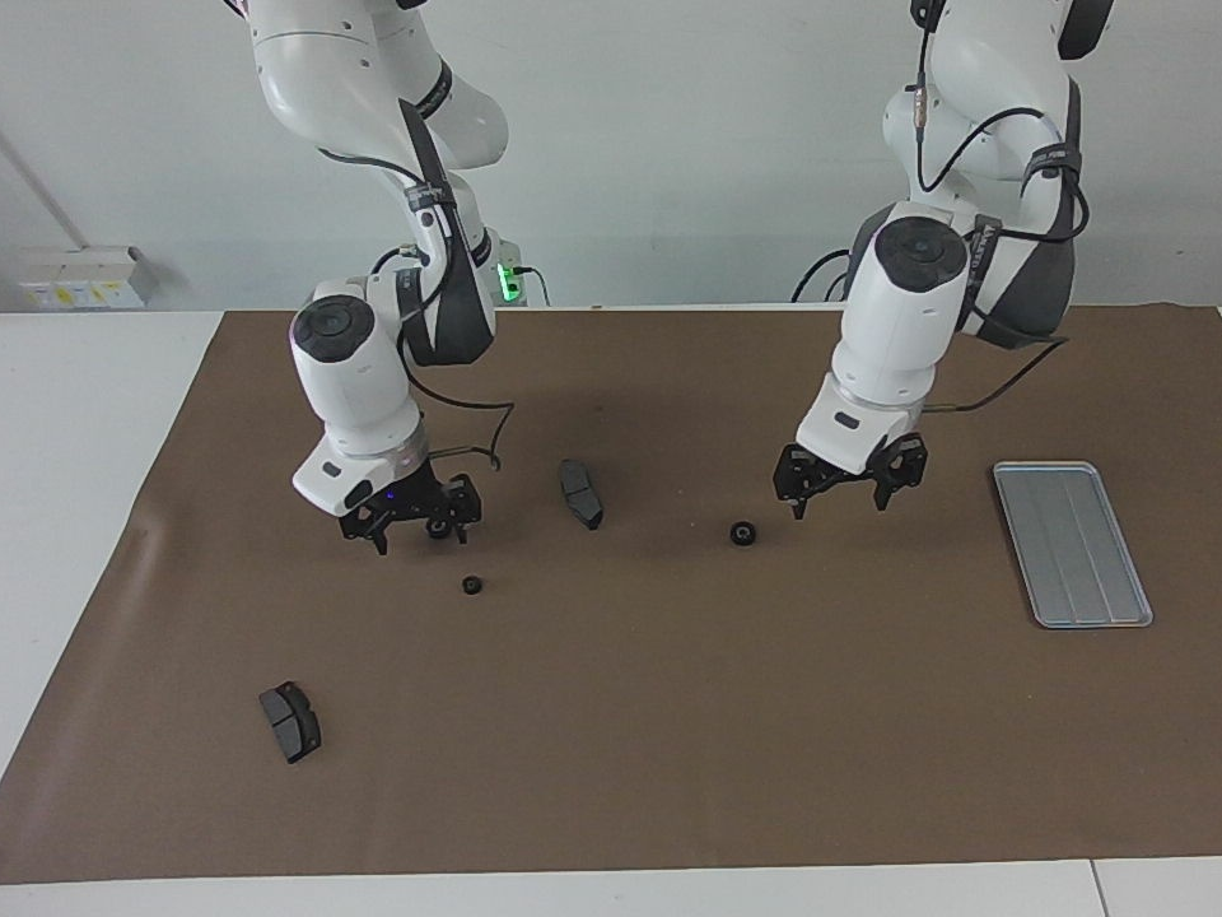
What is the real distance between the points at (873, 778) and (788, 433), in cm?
46.6
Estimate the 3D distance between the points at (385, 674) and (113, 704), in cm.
29.2
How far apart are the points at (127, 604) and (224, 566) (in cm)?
10.8
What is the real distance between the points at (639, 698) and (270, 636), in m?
0.440
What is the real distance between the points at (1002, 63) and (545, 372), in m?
0.725
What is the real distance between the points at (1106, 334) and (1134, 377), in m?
0.089
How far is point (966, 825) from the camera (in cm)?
80.5
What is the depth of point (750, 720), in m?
0.868
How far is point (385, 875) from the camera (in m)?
0.773
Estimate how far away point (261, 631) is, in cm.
91.8
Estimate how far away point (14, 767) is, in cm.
82.1
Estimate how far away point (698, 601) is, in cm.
94.7
